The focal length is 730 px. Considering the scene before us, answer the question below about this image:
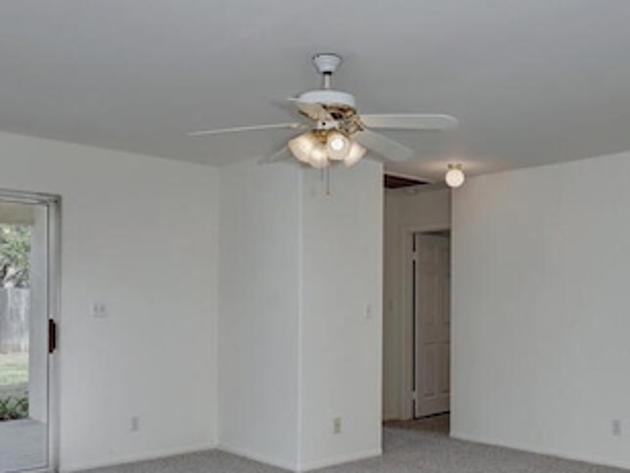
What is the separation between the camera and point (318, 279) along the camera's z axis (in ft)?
18.1

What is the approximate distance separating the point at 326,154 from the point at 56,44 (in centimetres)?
127

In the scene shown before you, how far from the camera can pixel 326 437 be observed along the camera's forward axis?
215 inches

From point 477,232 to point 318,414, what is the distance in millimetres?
2189

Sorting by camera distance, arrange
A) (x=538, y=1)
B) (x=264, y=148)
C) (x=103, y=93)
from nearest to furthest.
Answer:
1. (x=538, y=1)
2. (x=103, y=93)
3. (x=264, y=148)

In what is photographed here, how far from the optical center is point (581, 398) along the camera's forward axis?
17.9 ft

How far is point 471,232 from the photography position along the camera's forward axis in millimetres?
6415

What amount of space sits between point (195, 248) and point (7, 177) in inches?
58.1

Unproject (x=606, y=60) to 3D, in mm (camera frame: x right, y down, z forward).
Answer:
(1363, -818, 3343)

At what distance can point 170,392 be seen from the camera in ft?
19.6

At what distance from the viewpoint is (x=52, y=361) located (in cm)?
551

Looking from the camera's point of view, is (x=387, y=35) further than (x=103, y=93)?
No

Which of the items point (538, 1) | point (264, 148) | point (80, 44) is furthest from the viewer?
point (264, 148)

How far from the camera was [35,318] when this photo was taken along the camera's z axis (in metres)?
5.58

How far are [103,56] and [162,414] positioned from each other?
323cm

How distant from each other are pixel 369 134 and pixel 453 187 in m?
2.96

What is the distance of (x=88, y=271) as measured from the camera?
5.63 m

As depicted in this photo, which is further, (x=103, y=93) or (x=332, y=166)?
(x=332, y=166)

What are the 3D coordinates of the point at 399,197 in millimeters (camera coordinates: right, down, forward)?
(931, -406, 7851)

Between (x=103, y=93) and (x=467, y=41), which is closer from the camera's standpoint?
(x=467, y=41)

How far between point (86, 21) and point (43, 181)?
2566mm

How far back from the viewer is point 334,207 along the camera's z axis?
18.6 feet

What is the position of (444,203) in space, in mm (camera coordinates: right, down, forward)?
(1339, -326, 7389)
